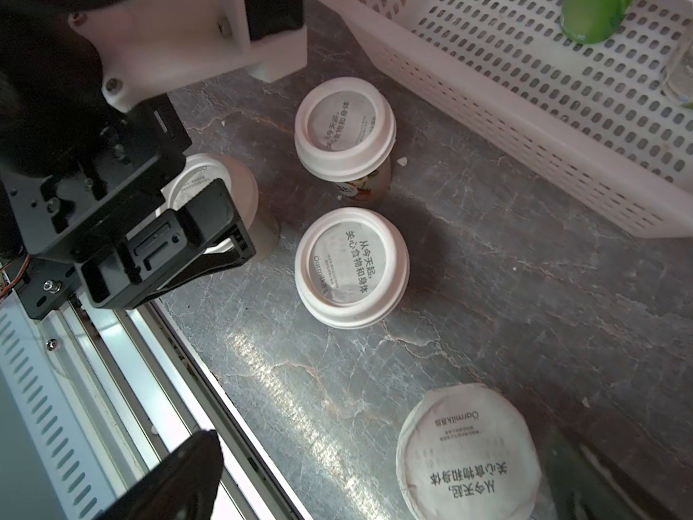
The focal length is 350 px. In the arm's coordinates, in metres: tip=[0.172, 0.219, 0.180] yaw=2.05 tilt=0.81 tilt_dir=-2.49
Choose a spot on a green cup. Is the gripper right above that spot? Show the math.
Green cup: pixel (593, 10)
Going straight down, the gripper lands at: (414, 417)
Error right in the image: about 0.144 m
Error up in the image: about 0.268 m
Image right, in the arm's axes = (cos(yaw), sin(yaw)) = (cos(2.05), sin(2.05)) = (-0.461, 0.887)
Image up, in the arm's axes = (-sin(yaw), cos(yaw)) = (-0.887, -0.461)
Move = error right * image right + error up * image up = 0.144 * (-0.461, 0.887) + 0.268 * (-0.887, -0.461) = (-0.304, 0.004) m
New position = tip + move = (0.172, 0.219) + (-0.304, 0.004) = (-0.132, 0.223) m
Length of the move = sqrt((-0.304)^2 + 0.004^2) = 0.304 m
Lined up (within 0.02 m)? 0.304 >= 0.02, so no
